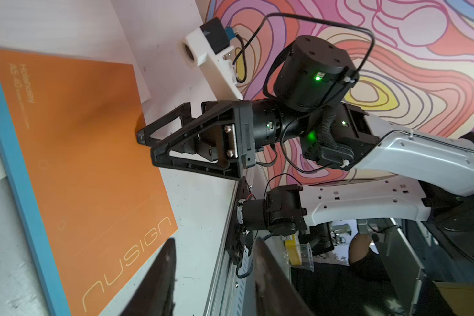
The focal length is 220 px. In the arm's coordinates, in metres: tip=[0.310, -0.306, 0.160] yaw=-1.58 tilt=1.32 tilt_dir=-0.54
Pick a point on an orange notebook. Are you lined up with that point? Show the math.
Orange notebook: pixel (64, 106)
Going straight down, the gripper lands at: (24, 254)
Offset right in the image ≈ -0.012 m (as if seen from straight overhead; perspective puts the point's pixel right of the landing spot)
Offset up in the image ≈ 0.109 m
Image right, in the arm's axes = (cos(yaw), sin(yaw)) = (cos(-1.58), sin(-1.58)) = (-0.009, -1.000)
Image up, in the arm's axes = (-sin(yaw), cos(yaw)) = (1.000, -0.009)
Move = offset right * image right + offset up * image up = -0.012 * (-0.009, -1.000) + 0.109 * (1.000, -0.009) = (0.109, 0.011) m
Goal = tip + move = (0.310, -0.306) + (0.109, 0.011) = (0.419, -0.295) m
Length of the move = sqrt(0.109^2 + 0.011^2) = 0.110 m
Lined up (within 0.02 m)? 0.110 >= 0.02, so no
